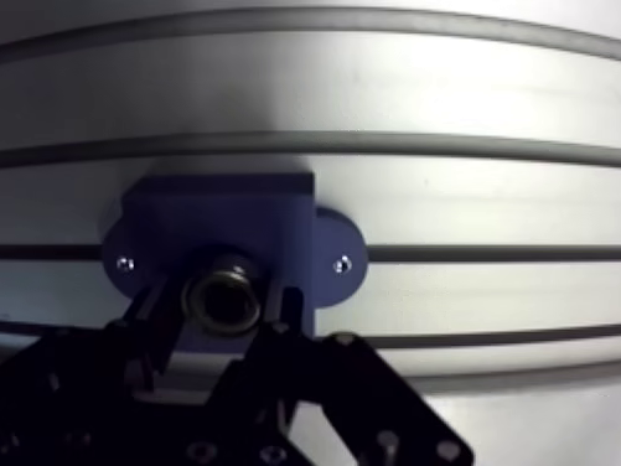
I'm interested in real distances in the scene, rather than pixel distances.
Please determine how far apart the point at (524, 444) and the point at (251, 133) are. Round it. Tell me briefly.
It's about 0.24 meters.
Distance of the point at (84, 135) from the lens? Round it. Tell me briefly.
Approximately 0.19 meters.
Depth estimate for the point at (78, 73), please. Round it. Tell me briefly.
I'd estimate 0.17 meters.
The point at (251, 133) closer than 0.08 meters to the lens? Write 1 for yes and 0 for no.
0
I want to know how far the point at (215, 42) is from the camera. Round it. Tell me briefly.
Around 0.17 meters.
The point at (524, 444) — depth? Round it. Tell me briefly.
About 0.25 meters from the camera.
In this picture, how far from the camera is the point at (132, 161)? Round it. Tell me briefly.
The camera is 0.19 meters from the point at (132, 161).
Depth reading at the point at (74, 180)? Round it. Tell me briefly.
Around 0.19 meters.
